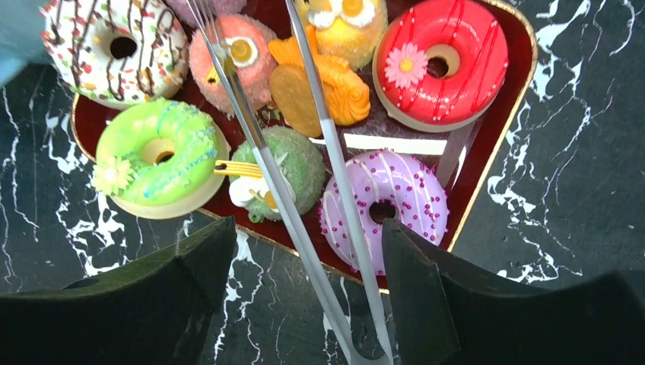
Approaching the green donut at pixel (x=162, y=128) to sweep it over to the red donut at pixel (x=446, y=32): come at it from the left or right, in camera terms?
left
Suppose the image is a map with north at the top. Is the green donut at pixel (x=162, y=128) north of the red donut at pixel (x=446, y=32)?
no
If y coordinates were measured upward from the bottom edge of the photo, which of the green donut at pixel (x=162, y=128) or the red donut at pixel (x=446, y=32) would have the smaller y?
the green donut
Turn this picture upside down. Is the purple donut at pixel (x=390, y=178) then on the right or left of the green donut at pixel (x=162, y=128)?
left
